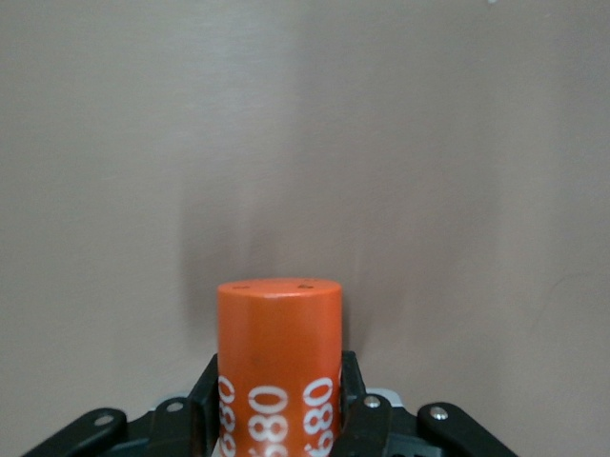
Question: How far is the spot at pixel <359, 74> to the orange cylinder at <278, 367> in cm? Number only.
Answer: 13

Question: Guess how far the orange cylinder at <278, 367> is from the lens. [cm] Number only.
Answer: 12

Question: From where this photo was taken, how far away is the spot at pixel <456, 214> in cm? Number only.
Answer: 17

Question: How far back from the lens is the spot at pixel <241, 178> in cm? Number only.
Answer: 16

Question: Please report the distance between the lens and the spot at pixel <524, 208>. [cm] Number only.
Answer: 17

Question: Estimate the distance from the camera to the spot at pixel <419, 60>. [cm] Number only.
Answer: 17

